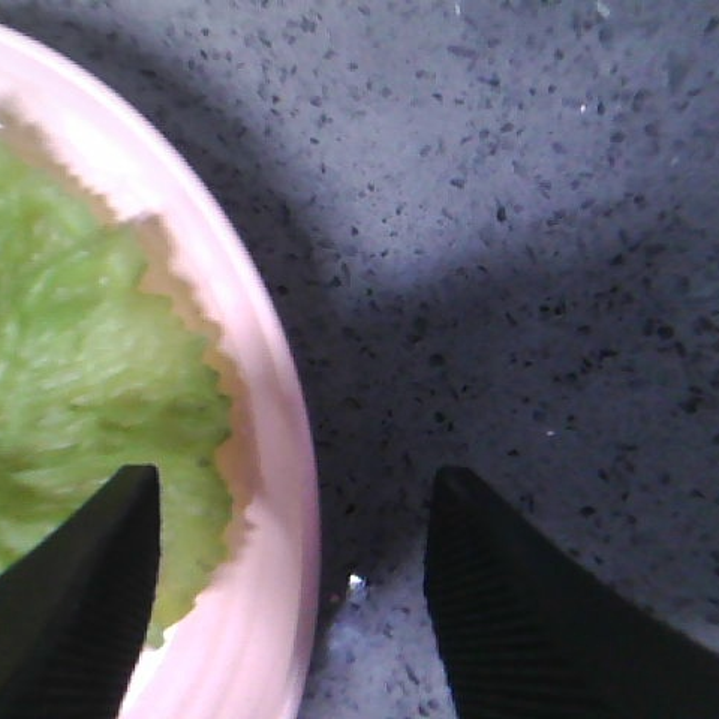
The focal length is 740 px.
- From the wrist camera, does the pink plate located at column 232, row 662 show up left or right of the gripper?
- left
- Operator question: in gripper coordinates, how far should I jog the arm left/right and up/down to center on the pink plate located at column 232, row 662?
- left by 12 millimeters, then down by 38 millimeters
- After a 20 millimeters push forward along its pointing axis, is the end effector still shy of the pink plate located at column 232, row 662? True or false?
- false
